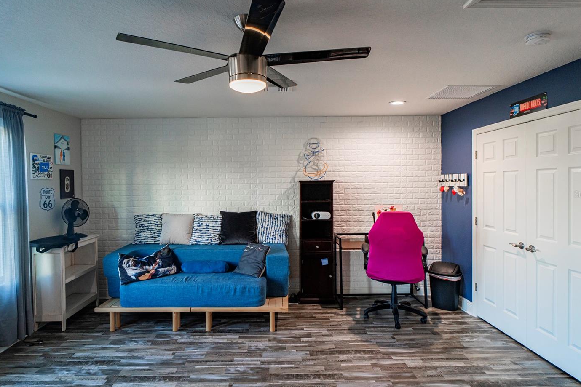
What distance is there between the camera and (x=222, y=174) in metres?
4.74

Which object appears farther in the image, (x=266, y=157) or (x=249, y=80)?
(x=266, y=157)

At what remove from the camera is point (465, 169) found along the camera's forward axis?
4168 millimetres

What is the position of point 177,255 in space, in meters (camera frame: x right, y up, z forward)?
(-1.44, -0.78, 4.14)

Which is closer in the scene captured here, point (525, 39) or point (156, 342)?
point (525, 39)

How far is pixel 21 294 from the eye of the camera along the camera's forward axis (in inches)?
124

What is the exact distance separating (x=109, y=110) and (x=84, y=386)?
305 cm

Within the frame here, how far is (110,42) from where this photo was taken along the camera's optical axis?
6.97ft

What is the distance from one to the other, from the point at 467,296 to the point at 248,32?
4.00 meters

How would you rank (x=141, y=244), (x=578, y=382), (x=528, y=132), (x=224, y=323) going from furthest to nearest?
(x=141, y=244)
(x=224, y=323)
(x=528, y=132)
(x=578, y=382)

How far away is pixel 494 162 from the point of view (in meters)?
3.64

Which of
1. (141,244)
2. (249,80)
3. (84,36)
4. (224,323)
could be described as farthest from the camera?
(141,244)

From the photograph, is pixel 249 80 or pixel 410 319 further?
pixel 410 319

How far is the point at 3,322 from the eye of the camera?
9.80ft

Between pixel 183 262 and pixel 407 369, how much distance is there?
271 centimetres

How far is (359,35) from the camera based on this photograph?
211cm

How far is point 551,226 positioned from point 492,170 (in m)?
0.90

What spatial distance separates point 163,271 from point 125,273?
0.40 m

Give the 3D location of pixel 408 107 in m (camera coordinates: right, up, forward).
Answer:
(1.47, 1.08, 4.27)

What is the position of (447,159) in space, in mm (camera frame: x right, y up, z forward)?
(2129, 464, 4638)

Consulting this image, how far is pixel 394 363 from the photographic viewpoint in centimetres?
292

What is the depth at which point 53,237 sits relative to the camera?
3.67 metres

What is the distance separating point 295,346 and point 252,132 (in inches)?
113
